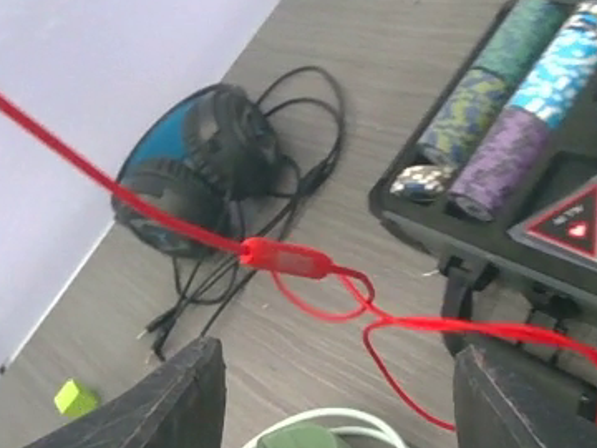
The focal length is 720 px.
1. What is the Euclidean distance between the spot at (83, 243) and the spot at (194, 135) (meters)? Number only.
0.337
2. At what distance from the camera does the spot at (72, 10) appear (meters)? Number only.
0.828
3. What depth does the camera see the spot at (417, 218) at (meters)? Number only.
0.489
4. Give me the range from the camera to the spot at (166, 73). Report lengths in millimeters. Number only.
914
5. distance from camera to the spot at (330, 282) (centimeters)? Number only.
57.8
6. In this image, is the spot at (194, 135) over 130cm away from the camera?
no
